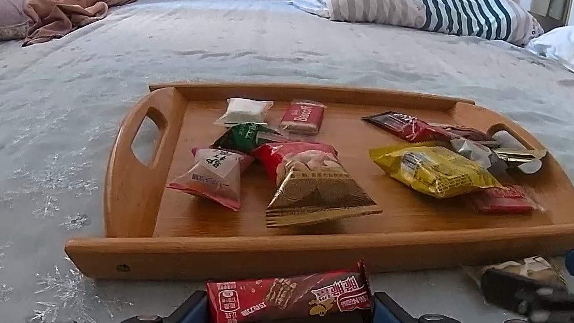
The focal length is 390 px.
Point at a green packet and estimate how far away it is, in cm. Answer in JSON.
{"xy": [242, 137], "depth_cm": 27.8}
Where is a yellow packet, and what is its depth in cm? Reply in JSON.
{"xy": [440, 172], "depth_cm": 25.5}
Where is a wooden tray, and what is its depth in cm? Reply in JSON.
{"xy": [153, 221], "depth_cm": 22.5}
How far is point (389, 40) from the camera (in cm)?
84.6
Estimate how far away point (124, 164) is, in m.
0.23
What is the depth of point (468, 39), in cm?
103.1
